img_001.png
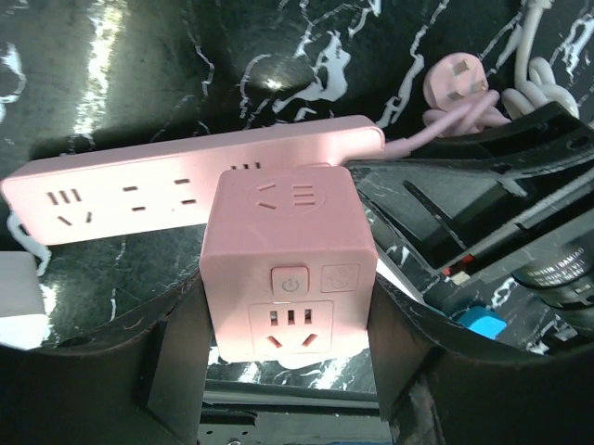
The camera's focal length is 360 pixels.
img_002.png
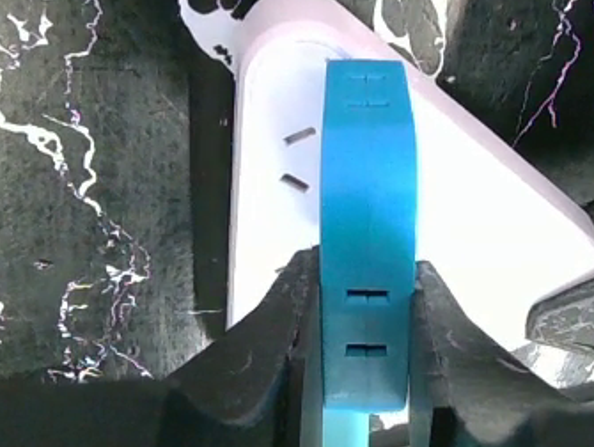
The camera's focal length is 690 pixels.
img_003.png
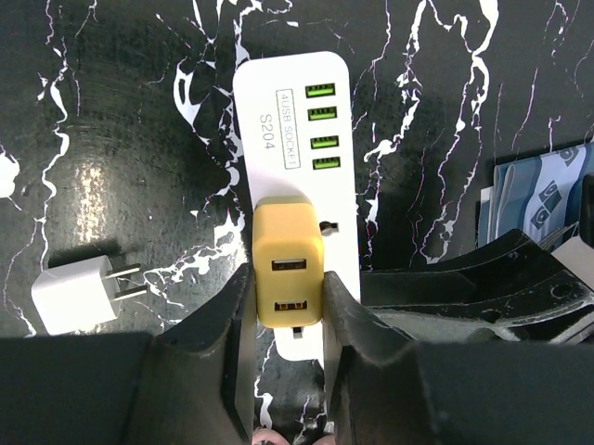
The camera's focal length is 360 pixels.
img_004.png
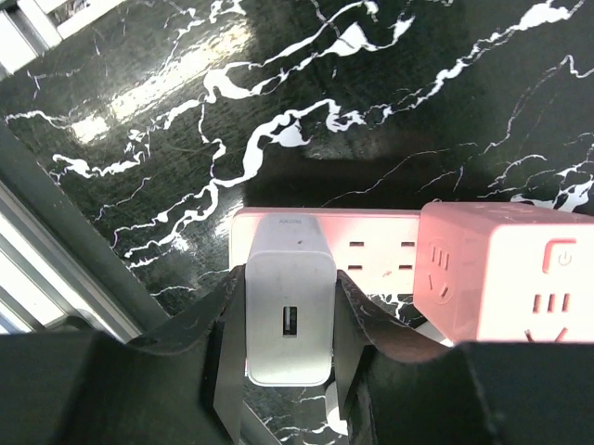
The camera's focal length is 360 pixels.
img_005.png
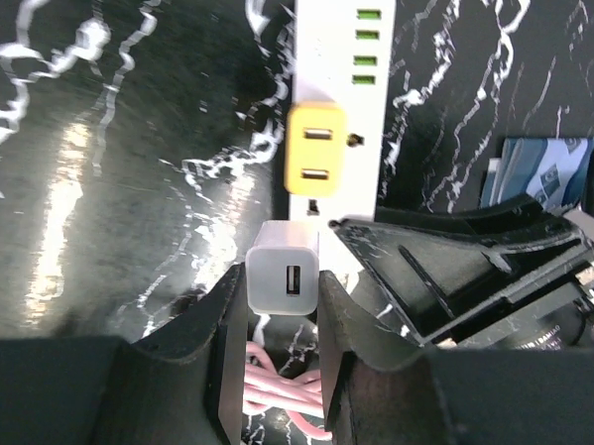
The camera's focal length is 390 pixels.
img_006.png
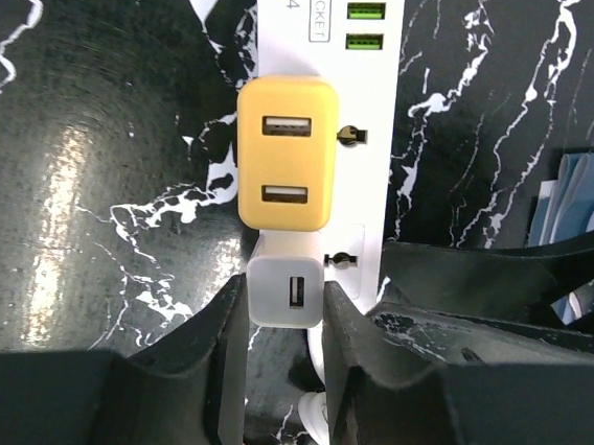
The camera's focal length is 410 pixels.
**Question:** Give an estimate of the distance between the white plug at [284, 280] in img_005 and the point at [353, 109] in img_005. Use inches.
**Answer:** distance from the white plug at [284, 280] in img_005 to the point at [353, 109] in img_005 is roughly 4.5 in

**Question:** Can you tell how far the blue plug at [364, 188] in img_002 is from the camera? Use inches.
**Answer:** The camera is separated from the blue plug at [364, 188] in img_002 by 4.5 in.

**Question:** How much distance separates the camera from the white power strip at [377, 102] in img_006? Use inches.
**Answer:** The white power strip at [377, 102] in img_006 appears at a camera distance of 5.7 in.

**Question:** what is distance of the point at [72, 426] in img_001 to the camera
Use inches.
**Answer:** From the lens, the point at [72, 426] in img_001 is about 2.6 in away.

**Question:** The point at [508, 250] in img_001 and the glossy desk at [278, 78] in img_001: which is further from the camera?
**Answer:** Between the glossy desk at [278, 78] in img_001 and the point at [508, 250] in img_001, the one that lies farther from the camera is the glossy desk at [278, 78] in img_001.

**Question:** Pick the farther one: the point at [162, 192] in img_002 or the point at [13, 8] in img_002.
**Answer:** When the point at [162, 192] in img_002 and the point at [13, 8] in img_002 are compared by camera distance, the farther is the point at [162, 192] in img_002.

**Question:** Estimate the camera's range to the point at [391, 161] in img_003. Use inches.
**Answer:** The distance between the lens and the point at [391, 161] in img_003 is 8.8 in.

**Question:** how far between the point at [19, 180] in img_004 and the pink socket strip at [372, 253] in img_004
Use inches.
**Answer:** Measured in 3D, the distance from the point at [19, 180] in img_004 to the pink socket strip at [372, 253] in img_004 is 9.2 in.

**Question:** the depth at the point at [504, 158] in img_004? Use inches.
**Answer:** The camera is separated from the point at [504, 158] in img_004 by 9.3 in.

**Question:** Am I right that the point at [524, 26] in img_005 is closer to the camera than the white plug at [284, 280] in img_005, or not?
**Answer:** No.

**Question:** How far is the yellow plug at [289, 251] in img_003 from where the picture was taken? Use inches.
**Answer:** The camera is separated from the yellow plug at [289, 251] in img_003 by 5.0 in.

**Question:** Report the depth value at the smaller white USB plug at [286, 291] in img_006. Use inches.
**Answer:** The scene depth at the smaller white USB plug at [286, 291] in img_006 is 5.6 in.

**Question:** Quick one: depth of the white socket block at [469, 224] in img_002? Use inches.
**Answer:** The depth of the white socket block at [469, 224] in img_002 is 7.2 in.

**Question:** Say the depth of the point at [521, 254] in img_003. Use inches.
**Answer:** The scene depth at the point at [521, 254] in img_003 is 8.1 in.

